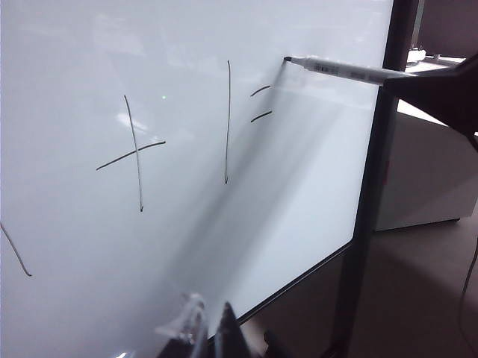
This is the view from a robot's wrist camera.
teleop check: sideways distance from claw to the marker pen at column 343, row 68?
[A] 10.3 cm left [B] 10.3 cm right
B

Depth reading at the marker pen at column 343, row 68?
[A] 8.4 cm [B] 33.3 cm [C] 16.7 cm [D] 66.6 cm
B

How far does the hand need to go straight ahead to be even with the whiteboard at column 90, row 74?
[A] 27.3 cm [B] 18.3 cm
B

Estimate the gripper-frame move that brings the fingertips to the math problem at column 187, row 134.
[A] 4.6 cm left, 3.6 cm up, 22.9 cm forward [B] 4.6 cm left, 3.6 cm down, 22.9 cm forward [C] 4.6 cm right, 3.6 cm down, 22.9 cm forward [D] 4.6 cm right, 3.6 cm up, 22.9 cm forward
B

